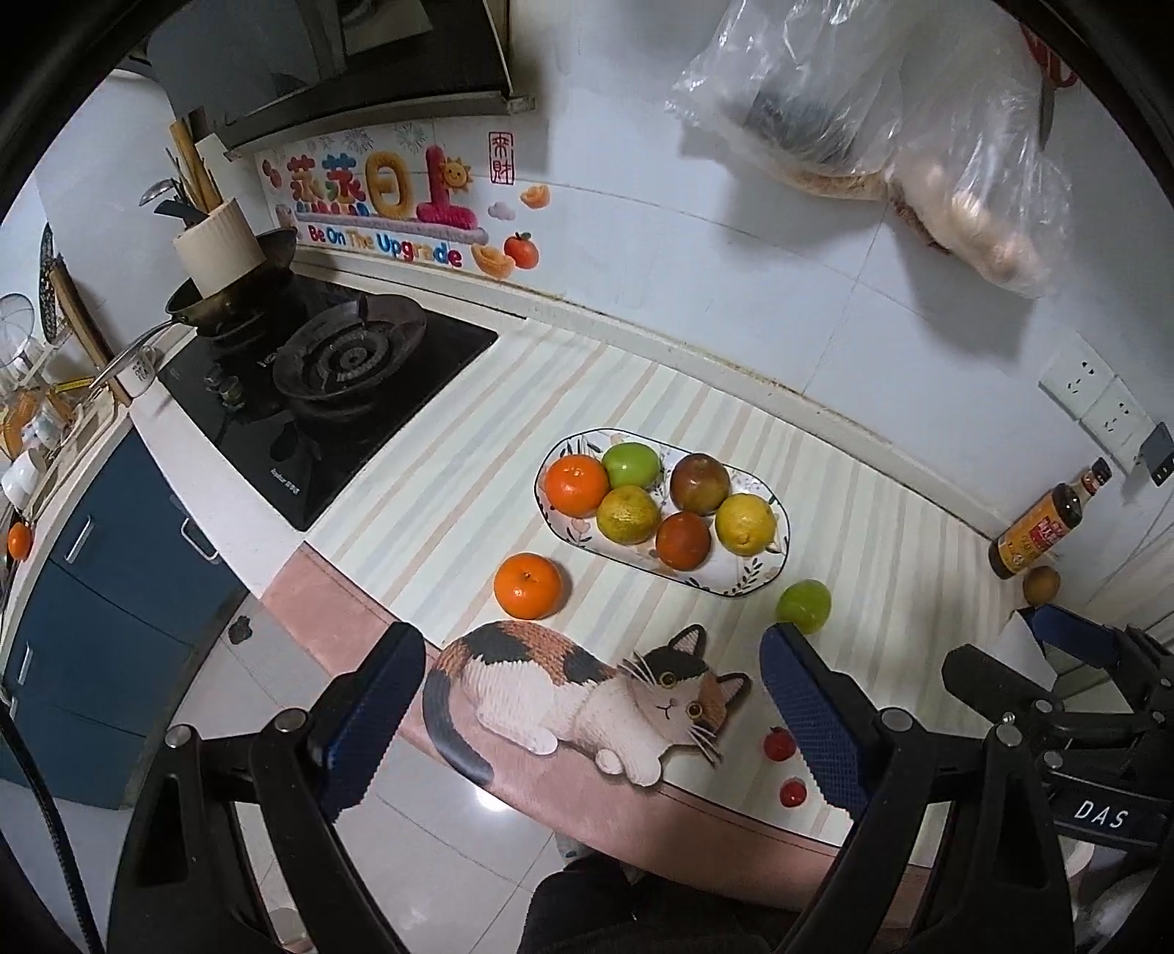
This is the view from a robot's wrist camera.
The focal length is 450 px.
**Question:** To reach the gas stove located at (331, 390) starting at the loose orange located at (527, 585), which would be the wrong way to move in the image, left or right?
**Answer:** right

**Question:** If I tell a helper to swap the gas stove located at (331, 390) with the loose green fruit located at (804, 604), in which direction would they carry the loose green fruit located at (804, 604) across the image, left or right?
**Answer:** left

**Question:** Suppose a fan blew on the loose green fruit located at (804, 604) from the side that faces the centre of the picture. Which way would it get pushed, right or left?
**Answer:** right

